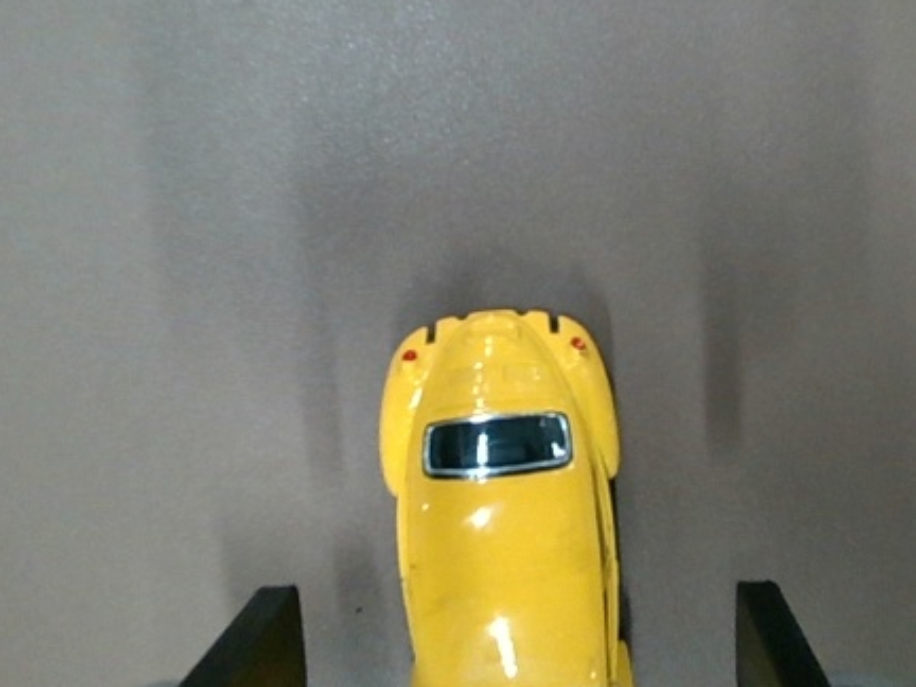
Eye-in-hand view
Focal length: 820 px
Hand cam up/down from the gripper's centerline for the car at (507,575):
up
